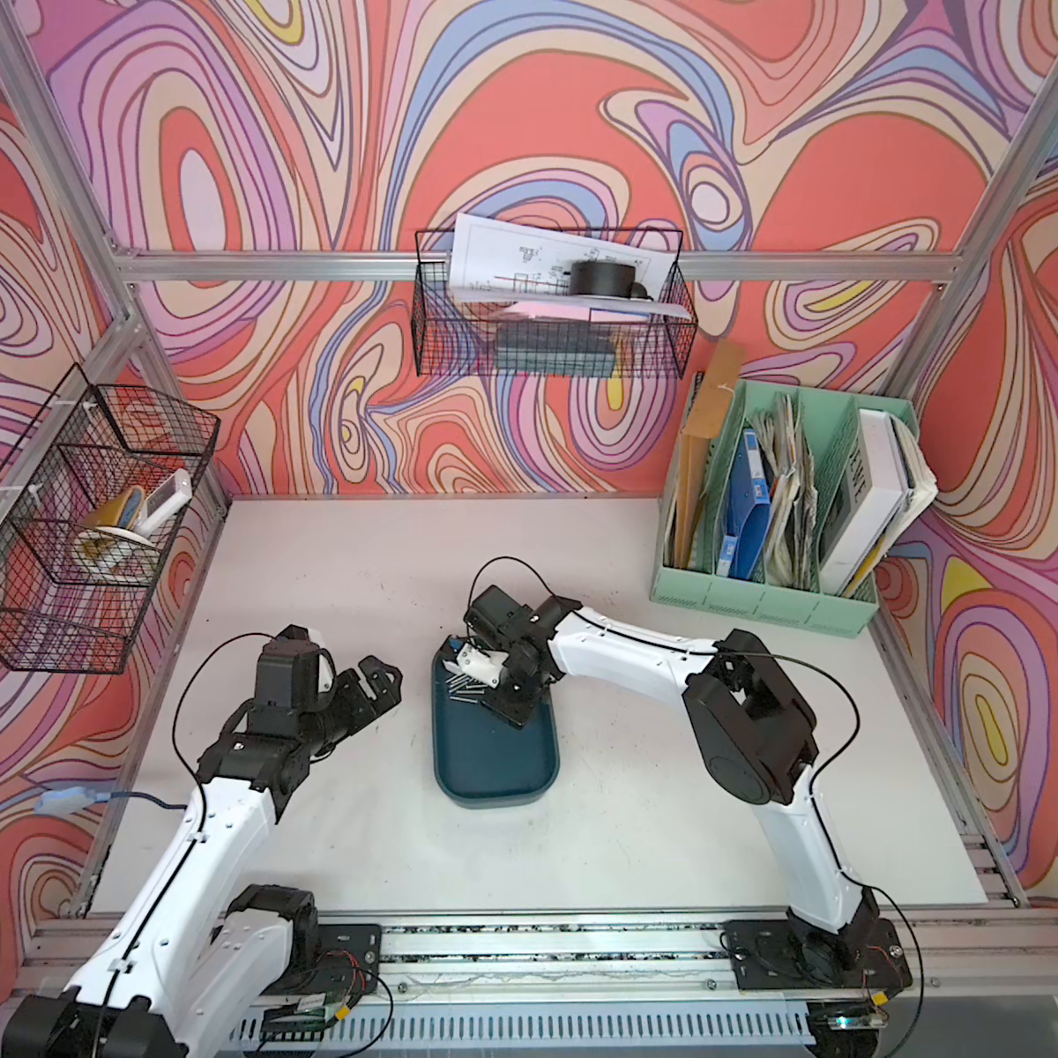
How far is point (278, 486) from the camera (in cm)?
124.7
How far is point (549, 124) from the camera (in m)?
0.806
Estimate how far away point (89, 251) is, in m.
0.871
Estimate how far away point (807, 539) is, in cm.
95.3
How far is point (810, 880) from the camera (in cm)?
61.7
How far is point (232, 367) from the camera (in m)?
1.049
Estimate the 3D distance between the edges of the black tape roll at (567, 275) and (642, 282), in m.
0.096
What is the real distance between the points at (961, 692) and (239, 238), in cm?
122.0
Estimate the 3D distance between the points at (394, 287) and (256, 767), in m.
0.708
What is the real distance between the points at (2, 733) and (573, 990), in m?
0.711
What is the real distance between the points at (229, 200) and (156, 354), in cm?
27.5
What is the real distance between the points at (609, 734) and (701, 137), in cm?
80.4
